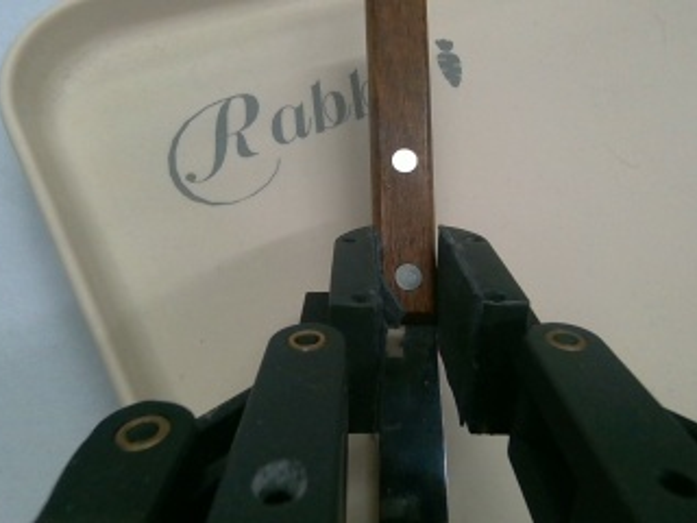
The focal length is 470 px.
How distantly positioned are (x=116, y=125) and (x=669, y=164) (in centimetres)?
17.4

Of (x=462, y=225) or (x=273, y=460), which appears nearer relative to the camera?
(x=273, y=460)

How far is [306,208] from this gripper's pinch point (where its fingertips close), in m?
0.035

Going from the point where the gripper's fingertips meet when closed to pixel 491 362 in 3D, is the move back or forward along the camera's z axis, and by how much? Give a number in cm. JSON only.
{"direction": "back", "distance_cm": 3.5}

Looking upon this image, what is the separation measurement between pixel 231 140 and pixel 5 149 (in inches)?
2.22

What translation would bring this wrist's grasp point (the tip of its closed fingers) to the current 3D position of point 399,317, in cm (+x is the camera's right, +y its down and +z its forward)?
(-0.2, 0.5, -1.6)

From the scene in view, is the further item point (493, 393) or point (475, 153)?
point (475, 153)

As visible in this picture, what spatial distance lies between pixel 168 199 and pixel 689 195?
162 mm

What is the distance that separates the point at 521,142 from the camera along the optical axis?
14.9 centimetres

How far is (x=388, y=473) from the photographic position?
8.8 centimetres

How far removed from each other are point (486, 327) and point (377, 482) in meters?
0.038

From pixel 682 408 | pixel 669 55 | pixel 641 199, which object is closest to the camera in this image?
pixel 682 408

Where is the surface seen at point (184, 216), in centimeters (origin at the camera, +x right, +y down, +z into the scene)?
(-4.1, -1.1, 12.0)

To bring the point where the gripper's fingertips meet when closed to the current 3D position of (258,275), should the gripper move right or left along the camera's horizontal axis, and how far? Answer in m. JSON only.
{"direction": "left", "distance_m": 0.035}

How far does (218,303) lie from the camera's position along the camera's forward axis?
0.114 m

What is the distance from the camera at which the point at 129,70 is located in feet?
0.433

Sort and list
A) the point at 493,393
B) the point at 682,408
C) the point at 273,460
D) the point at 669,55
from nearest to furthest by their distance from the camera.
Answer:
1. the point at 273,460
2. the point at 493,393
3. the point at 682,408
4. the point at 669,55

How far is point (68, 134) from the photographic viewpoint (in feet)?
0.401

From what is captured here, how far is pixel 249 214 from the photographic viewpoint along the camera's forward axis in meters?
0.123

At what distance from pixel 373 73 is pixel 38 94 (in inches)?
3.40

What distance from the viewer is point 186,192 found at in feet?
0.401

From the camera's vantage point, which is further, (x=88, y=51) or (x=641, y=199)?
(x=641, y=199)

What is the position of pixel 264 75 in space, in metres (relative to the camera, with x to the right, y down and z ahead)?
(-0.025, -0.055, 0.140)

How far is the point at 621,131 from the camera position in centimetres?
15.8

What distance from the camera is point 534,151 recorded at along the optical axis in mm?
148

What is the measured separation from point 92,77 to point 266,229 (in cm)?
6.5

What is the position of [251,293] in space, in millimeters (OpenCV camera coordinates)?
(-24, 8, 116)
